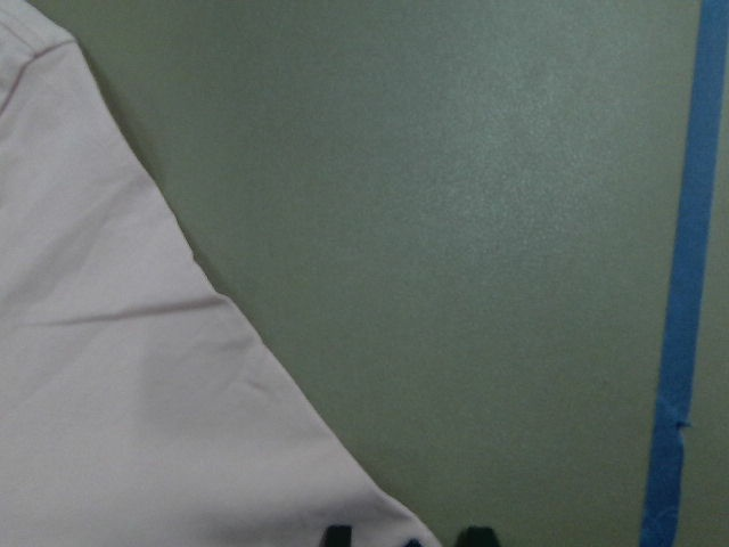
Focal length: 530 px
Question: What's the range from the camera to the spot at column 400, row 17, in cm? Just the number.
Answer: 18.2

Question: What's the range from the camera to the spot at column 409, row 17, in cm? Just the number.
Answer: 18.2

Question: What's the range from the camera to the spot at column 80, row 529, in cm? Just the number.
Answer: 15.6

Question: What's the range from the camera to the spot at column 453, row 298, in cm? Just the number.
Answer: 16.5

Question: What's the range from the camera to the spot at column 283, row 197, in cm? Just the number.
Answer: 17.2

